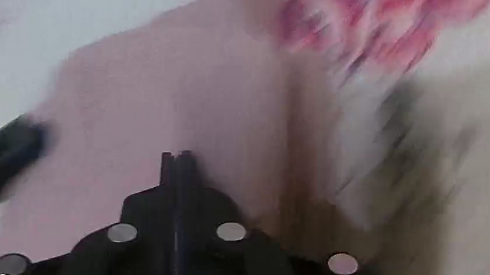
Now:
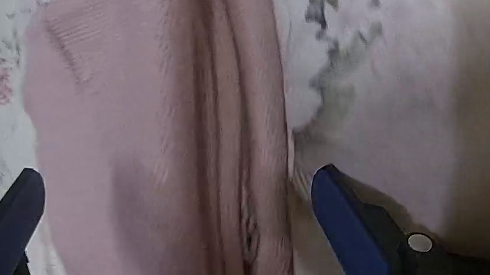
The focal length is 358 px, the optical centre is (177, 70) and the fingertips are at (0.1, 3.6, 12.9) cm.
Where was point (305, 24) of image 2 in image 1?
[378, 170]
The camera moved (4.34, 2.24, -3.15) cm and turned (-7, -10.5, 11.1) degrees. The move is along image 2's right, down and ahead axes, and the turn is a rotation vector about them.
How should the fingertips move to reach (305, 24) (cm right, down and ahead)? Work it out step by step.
Same point in image 1: (378, 170)
Lens distortion: too large to triangulate
Depth ≈ 12.2 cm
Right of the camera ≈ 4.6 cm
Down from the camera ≈ -1.6 cm
Offset = (right, down, depth) - fingertips = (4.6, -1.6, 12.2) - (0.1, 3.6, 12.9) = (4.5, -5.2, -0.7) cm
Between the fingers? no
